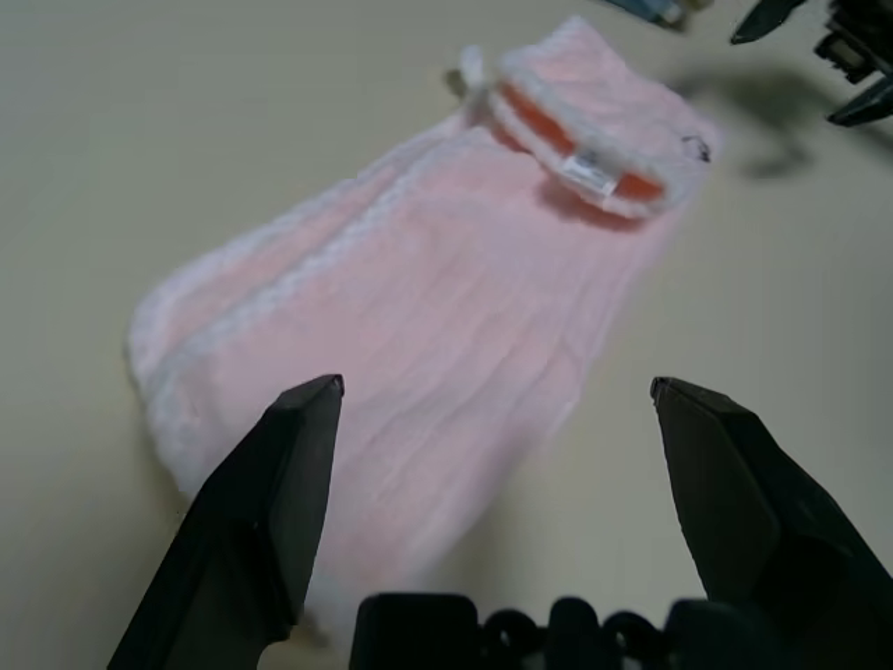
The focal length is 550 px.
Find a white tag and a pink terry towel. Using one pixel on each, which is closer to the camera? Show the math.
White tag: at (583, 168), depth ≈ 24.8 cm
Pink terry towel: at (456, 278), depth ≈ 21.4 cm
Compare the depths: 21.4 < 24.8
Answer: pink terry towel
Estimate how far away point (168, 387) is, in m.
0.16
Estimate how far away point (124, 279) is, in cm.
18.7
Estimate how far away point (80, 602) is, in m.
0.14
